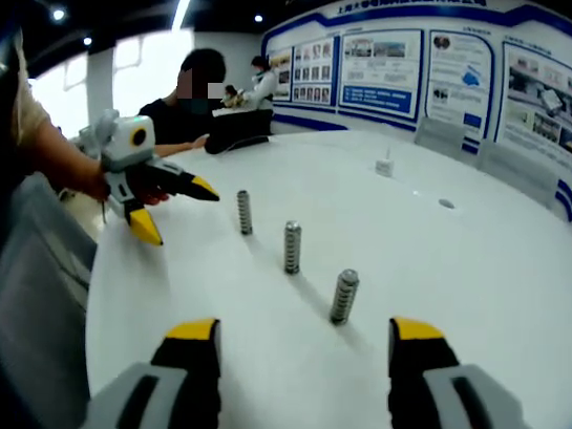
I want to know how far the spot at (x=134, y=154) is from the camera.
About 236 mm.
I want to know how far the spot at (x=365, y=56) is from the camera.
About 2003 mm.
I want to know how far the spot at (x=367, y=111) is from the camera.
About 2305 mm.
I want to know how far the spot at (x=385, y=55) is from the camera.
About 1776 mm.
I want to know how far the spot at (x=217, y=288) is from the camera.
About 205 mm.
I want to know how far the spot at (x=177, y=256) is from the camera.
About 244 mm.
